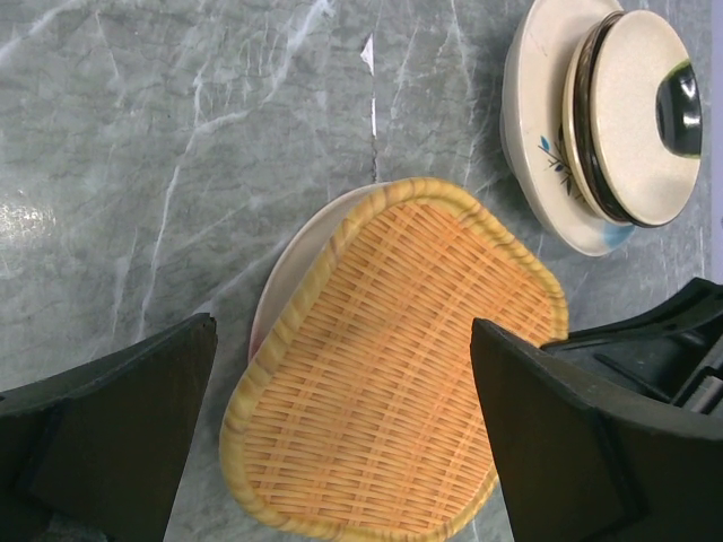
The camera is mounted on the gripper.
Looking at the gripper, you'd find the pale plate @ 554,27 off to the right in this shot.
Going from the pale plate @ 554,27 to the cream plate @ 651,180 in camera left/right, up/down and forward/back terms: 8.5 cm right, 10.0 cm down and 2.6 cm forward.
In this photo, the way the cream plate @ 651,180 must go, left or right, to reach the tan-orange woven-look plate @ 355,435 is left.
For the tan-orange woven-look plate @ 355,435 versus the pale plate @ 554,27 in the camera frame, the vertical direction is down.
